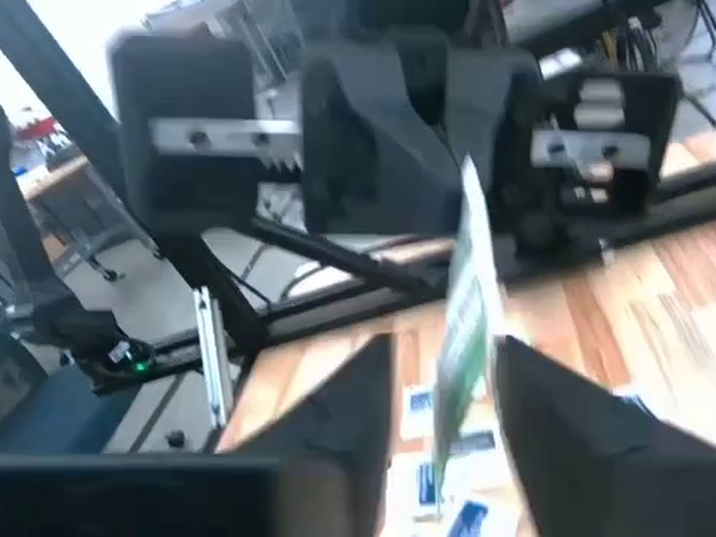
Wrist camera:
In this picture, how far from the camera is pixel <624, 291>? 403 millimetres
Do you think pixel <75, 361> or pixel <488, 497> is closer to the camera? Pixel <488, 497>
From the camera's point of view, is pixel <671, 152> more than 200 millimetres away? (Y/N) Y
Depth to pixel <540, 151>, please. 165 millimetres
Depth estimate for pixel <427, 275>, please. 525 millimetres
